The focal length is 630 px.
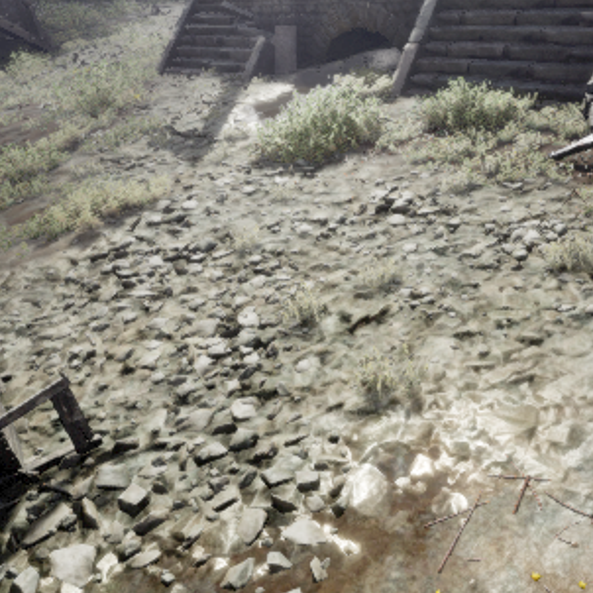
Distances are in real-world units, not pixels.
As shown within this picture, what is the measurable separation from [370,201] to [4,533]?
4.66 metres

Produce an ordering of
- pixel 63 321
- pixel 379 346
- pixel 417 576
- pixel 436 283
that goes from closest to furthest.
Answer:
pixel 417 576
pixel 379 346
pixel 436 283
pixel 63 321

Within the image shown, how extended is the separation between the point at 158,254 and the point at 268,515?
392 centimetres

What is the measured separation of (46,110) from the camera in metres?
14.5

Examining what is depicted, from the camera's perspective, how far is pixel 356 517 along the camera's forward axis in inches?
142

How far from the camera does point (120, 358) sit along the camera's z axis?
17.8ft

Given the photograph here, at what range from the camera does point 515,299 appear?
4988 millimetres

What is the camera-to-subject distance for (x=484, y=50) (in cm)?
982

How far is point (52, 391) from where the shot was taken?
4.40 meters

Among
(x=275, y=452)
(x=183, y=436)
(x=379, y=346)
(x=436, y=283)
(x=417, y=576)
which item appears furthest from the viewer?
(x=436, y=283)

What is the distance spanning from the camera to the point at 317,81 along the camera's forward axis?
12689mm

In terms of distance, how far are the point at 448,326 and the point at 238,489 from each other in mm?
1995

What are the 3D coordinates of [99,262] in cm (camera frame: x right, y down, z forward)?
(-209, -41, 716)

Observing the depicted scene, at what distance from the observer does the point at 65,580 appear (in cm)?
370

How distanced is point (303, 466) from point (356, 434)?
39cm

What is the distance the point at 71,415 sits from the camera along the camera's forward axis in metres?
4.50

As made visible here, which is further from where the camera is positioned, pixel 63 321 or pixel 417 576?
pixel 63 321

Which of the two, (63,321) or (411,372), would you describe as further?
(63,321)

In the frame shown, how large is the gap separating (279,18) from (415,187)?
9.01m

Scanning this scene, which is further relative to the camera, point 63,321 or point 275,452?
point 63,321

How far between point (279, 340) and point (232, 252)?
1.79 meters

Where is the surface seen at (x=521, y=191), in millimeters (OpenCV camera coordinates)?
(2473, -1155, 6544)

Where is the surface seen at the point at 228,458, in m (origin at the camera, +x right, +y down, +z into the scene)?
(-0.40, 1.02, 4.23)
